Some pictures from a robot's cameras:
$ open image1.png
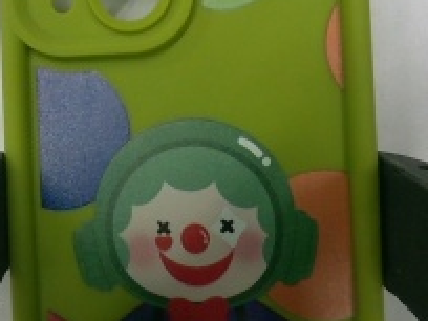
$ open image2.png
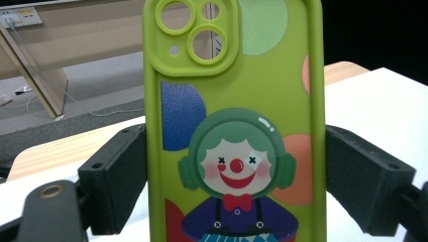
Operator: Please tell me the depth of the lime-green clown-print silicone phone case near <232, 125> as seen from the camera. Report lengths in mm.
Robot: Around 84 mm.
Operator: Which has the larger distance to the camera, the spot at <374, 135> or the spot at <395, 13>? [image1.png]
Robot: That would be the spot at <395, 13>.
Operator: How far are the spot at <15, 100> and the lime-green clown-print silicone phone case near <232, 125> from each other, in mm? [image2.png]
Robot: Somewhere around 2223 mm.
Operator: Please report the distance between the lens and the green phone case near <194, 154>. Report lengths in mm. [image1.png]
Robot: Looks like 86 mm.
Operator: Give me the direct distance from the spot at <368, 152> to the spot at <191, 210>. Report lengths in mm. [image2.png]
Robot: Looks like 65 mm.
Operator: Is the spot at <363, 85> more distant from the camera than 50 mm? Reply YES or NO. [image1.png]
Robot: YES
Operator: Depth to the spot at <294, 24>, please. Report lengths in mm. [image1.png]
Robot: Its depth is about 87 mm.
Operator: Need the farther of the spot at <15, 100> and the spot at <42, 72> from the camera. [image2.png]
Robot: The spot at <15, 100> is further away.
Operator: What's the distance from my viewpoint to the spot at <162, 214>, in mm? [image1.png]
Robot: Estimated at 85 mm.
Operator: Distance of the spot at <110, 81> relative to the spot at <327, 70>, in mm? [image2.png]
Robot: roughly 1748 mm
